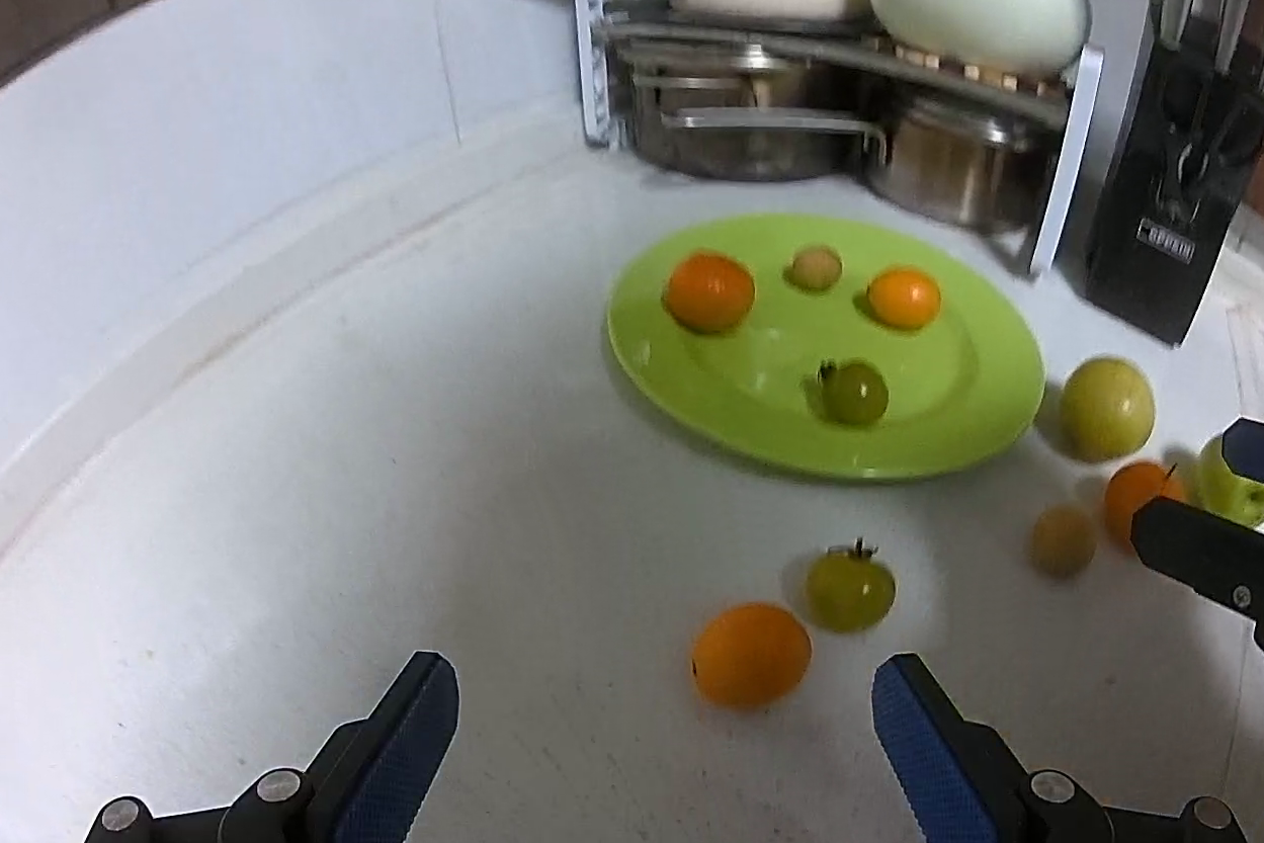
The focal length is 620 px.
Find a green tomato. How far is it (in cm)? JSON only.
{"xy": [849, 587], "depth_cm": 18.9}
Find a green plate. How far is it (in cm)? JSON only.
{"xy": [995, 406], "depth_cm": 25.4}
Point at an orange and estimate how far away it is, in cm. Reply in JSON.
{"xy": [751, 653], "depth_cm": 17.3}
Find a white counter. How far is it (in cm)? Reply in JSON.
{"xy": [165, 436], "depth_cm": 28.3}
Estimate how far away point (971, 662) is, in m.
0.193
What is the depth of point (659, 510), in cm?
24.1
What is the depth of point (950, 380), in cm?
27.9
